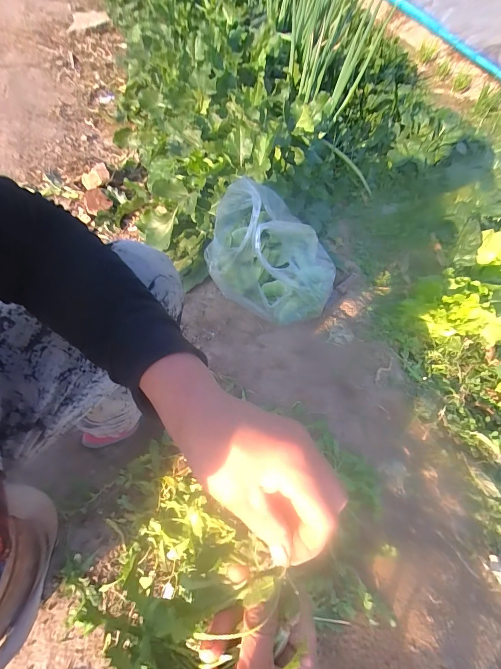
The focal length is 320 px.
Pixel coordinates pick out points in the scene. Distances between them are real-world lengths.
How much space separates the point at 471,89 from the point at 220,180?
1845 mm

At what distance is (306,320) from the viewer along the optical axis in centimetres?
79.2

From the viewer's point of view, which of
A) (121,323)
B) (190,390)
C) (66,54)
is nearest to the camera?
(190,390)

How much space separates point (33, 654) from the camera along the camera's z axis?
488 mm

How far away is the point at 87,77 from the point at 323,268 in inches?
56.76

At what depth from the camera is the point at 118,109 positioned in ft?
4.304

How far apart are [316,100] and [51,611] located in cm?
126.3

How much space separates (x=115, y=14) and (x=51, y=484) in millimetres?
2067

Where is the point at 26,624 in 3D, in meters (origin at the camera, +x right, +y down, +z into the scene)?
(-0.331, 0.427, 0.479)

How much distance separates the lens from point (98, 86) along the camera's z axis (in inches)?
54.32

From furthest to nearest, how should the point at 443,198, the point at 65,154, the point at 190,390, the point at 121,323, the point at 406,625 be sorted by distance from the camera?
the point at 443,198, the point at 65,154, the point at 406,625, the point at 121,323, the point at 190,390

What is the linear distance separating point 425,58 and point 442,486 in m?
2.312

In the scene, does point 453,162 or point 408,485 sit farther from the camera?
point 453,162

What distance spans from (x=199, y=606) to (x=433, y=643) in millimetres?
497

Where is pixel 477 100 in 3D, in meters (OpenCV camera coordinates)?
(1.260, -1.299, 1.803)

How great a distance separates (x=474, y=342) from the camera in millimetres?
961

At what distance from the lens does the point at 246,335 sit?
2.535 ft

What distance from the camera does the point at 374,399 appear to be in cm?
75.7

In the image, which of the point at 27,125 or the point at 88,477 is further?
the point at 27,125

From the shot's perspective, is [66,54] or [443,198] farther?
[66,54]

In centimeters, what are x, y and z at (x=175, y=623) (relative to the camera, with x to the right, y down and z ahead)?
(-5.2, 20.3, 22.8)

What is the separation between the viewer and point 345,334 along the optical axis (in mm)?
832

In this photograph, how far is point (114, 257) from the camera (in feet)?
0.967
